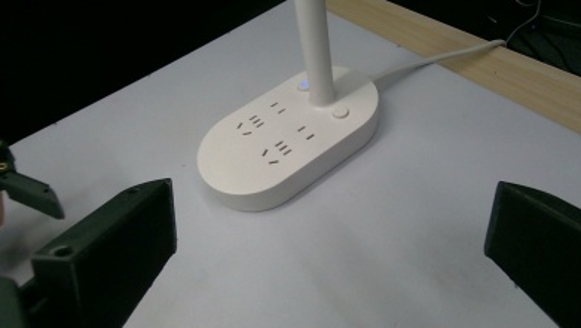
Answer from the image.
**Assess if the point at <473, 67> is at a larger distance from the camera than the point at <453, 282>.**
yes

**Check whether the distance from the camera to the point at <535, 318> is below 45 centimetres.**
yes

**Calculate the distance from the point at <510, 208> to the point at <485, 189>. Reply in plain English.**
I'd say 18.9 centimetres.

